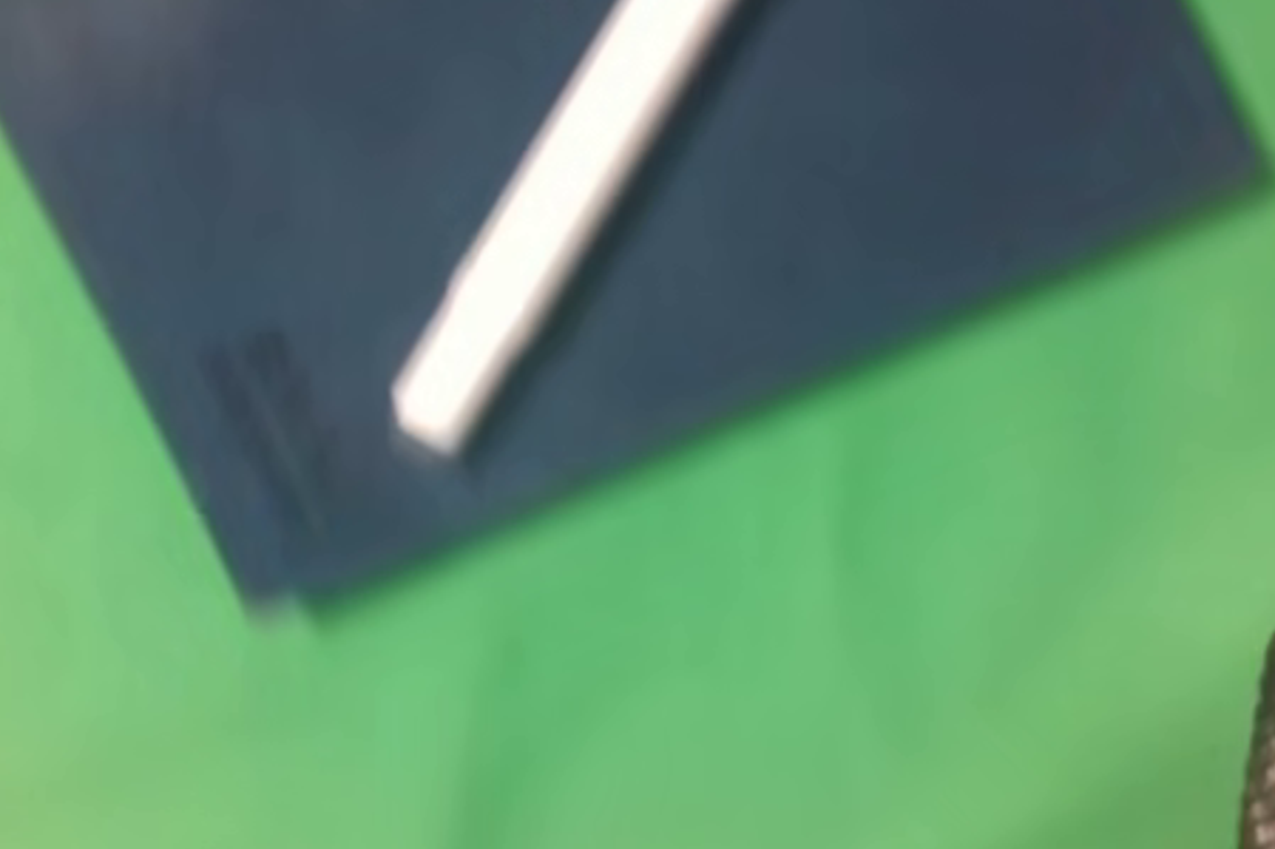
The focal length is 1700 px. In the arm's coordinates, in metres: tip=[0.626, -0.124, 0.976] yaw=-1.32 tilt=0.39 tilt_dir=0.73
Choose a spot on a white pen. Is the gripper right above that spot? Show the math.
White pen: at (623, 106)
Where the gripper would land: (746, 405)
Gap right in the image ≈ -0.022 m
Gap up in the image ≈ 0.057 m
Image right, in the arm's axes = (cos(yaw), sin(yaw)) = (cos(-1.32), sin(-1.32)) = (0.248, -0.969)
Image up, in the arm's axes = (-sin(yaw), cos(yaw)) = (0.969, 0.248)
Move = gap right × image right + gap up × image up = -0.022 × (0.248, -0.969) + 0.057 × (0.969, 0.248) = (0.050, 0.035) m
Goal = tip + move = (0.626, -0.124) + (0.050, 0.035) = (0.676, -0.089) m
Distance to move = √(0.050² + 0.035²) = 0.061 m
Lined up (within 0.02 m)? 0.061 ≥ 0.02, so no
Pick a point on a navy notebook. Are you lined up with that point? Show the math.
Navy notebook: at (268, 89)
Where the gripper would land: (746, 405)
Gap right in the image ≈ -0.095 m
Gap up in the image ≈ 0.063 m
Image right, in the arm's axes = (cos(yaw), sin(yaw)) = (cos(-1.32), sin(-1.32)) = (0.248, -0.969)
Image up, in the arm's axes = (-sin(yaw), cos(yaw)) = (0.969, 0.248)
Move = gap right × image right + gap up × image up = -0.095 × (0.248, -0.969) + 0.063 × (0.969, 0.248) = (0.037, 0.108) m
Goal = tip + move = (0.626, -0.124) + (0.037, 0.108) = (0.663, -0.016) m
Distance to move = √(0.037² + 0.108²) = 0.114 m
Lined up (within 0.02 m)? 0.114 ≥ 0.02, so no
